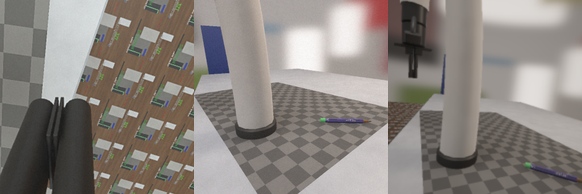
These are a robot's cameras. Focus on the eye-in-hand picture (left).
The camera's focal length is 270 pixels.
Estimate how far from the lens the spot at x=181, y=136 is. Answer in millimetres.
That's 1176 millimeters.
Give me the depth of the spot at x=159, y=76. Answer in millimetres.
1066 millimeters.
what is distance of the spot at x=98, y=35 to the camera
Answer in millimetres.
Close to 1001 millimeters.
